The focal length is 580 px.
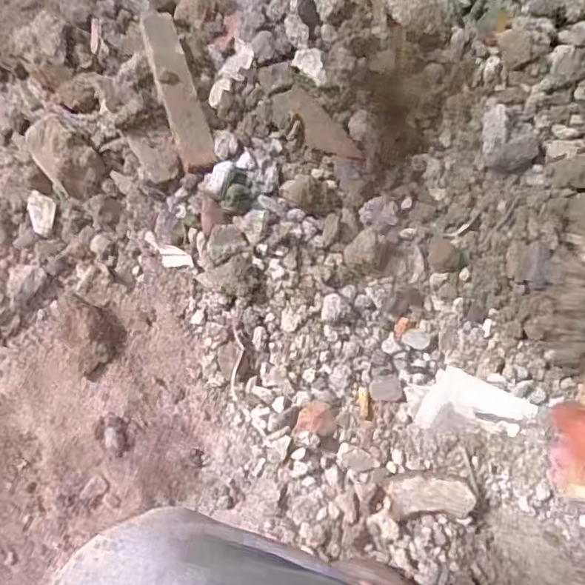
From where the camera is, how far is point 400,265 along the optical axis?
1.973 ft

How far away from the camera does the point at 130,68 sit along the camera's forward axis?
1.983ft

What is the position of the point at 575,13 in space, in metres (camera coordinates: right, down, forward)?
(0.331, -0.327, 0.676)

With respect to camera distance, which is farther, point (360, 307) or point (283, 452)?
point (360, 307)

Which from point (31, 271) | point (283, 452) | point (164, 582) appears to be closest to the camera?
point (164, 582)

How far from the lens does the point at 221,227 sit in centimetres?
57.0

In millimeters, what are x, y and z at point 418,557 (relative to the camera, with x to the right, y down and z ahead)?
(112, 236, 514)

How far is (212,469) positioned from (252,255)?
21.1 cm

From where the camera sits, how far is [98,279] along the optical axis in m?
0.60

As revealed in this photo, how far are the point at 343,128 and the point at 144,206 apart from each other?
0.732ft

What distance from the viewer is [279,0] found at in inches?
24.72

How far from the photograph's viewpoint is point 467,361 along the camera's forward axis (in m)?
0.58

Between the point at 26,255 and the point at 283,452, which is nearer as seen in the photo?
the point at 283,452

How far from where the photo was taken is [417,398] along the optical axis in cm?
54.4

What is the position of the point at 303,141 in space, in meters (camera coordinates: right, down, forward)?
(0.012, -0.160, 0.612)

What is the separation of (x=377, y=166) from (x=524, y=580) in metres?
0.43

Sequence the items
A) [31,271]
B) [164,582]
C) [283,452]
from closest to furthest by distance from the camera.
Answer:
[164,582] < [283,452] < [31,271]

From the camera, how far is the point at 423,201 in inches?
24.32

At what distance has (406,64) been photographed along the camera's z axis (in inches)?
25.04

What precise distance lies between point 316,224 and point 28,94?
0.39m

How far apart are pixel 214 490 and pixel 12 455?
0.653 ft

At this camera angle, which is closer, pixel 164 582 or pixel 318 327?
pixel 164 582

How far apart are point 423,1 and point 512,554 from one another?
1.851 feet
